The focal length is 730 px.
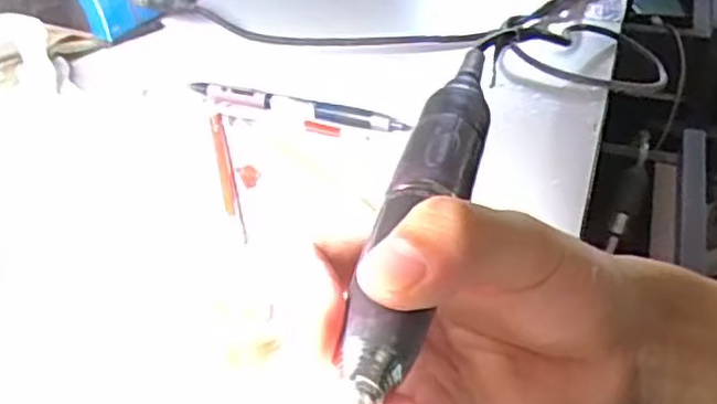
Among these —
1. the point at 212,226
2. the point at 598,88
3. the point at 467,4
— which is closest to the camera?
the point at 212,226

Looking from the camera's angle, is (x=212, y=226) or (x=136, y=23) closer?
(x=212, y=226)

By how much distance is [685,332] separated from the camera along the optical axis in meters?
0.247

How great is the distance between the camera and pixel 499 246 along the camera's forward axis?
0.191 meters

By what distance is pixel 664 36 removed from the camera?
2.614ft

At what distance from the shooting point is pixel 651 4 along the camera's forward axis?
1241 millimetres

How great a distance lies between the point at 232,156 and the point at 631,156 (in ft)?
1.146

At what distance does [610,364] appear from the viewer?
233mm

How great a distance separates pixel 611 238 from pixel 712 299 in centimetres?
29.2

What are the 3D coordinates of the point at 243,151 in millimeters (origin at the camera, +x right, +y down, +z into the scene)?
(-64, -28, 403)

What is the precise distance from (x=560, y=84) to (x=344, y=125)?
5.55 inches

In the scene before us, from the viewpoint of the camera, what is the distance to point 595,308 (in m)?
0.214

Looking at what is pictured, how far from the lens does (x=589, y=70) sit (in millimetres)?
454

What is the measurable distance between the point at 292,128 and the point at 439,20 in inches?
20.86

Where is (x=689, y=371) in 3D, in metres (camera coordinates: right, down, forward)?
(0.112, 0.057, 0.246)

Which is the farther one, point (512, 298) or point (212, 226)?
point (212, 226)

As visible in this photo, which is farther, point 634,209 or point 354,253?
point 634,209

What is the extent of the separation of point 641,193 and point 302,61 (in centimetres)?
27.6

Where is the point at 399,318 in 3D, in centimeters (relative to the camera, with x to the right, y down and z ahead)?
(1.0, 2.8, 17.5)

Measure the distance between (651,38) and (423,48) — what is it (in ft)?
1.343

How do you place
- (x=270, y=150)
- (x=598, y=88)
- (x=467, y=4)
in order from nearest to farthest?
(x=270, y=150) → (x=598, y=88) → (x=467, y=4)

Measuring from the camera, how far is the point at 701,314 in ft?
0.821

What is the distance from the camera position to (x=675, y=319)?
0.246 m
